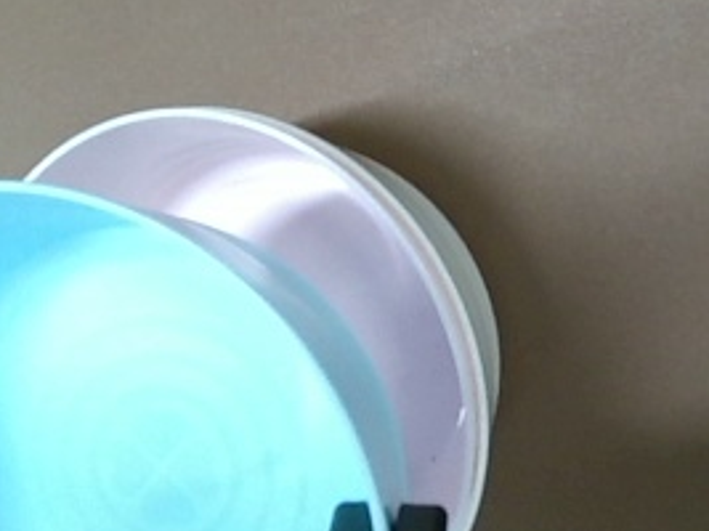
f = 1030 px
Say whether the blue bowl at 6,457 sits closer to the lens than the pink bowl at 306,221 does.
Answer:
yes
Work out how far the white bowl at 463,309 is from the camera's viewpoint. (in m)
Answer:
0.223 metres
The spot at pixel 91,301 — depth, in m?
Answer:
0.200 metres
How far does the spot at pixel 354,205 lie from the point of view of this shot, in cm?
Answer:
24.2 centimetres
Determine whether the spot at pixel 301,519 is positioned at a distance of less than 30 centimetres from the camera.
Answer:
yes
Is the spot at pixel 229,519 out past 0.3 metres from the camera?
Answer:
no
